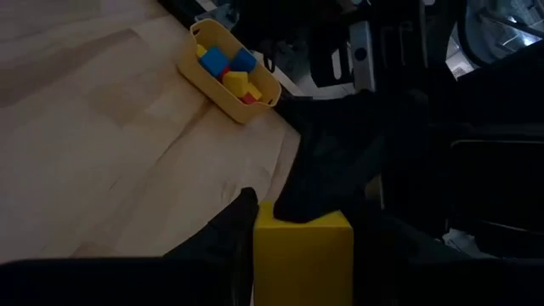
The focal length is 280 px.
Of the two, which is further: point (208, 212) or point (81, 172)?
point (208, 212)

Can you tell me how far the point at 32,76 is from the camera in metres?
0.239

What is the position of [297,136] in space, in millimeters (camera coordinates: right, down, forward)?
(46, -38, 536)

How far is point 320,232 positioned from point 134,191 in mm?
219

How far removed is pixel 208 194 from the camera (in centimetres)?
30.5

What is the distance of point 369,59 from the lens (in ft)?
0.441

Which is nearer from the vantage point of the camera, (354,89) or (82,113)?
(354,89)

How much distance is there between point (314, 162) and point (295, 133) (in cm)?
43.4

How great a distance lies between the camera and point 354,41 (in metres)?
0.139

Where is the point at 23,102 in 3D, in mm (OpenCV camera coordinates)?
(-204, -44, 222)

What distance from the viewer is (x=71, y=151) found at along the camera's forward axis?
22.8 cm

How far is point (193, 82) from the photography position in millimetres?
386

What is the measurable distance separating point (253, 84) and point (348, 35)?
0.311 m

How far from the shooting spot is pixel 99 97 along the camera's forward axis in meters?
0.275

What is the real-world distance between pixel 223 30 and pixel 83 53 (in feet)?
0.674

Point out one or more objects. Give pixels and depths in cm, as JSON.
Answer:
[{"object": "yellow bin", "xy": [231, 70], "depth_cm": 41.8}]

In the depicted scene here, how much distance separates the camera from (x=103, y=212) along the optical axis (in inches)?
8.62

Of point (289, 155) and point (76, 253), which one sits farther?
point (289, 155)
